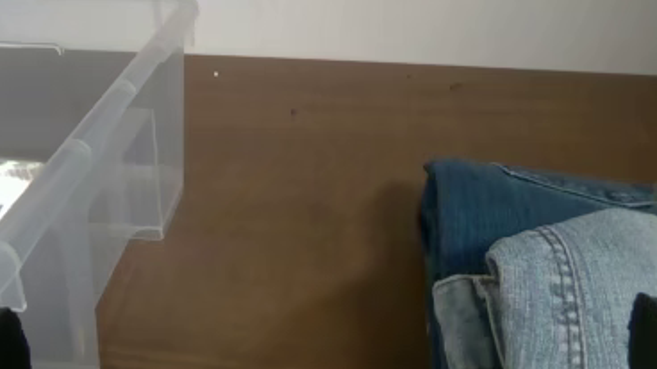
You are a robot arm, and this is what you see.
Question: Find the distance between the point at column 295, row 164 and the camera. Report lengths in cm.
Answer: Approximately 44.6 cm.

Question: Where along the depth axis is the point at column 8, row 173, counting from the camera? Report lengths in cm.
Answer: Approximately 41.4 cm.

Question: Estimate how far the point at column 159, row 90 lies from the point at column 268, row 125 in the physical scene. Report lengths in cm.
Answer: Approximately 17.5 cm.

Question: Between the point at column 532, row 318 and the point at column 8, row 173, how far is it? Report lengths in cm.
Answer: Approximately 37.7 cm.

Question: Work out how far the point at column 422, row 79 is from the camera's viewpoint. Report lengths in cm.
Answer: Approximately 58.0 cm.

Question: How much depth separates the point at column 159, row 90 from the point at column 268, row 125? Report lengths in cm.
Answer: Approximately 16.9 cm.

